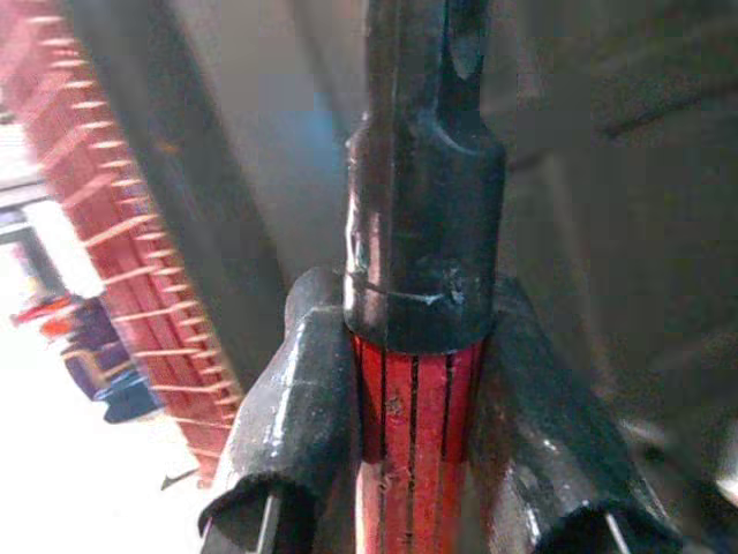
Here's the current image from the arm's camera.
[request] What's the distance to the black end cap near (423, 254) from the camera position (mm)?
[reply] The black end cap near (423, 254) sits about 63 mm away.
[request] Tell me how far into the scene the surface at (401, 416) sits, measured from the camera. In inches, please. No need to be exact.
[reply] Roughly 3 in.
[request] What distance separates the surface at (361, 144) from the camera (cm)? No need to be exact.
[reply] About 6 cm from the camera.
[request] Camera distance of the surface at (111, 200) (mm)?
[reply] That's 464 mm.
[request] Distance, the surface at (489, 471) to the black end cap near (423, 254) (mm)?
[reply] Close to 32 mm.
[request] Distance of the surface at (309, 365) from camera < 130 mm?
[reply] Yes.
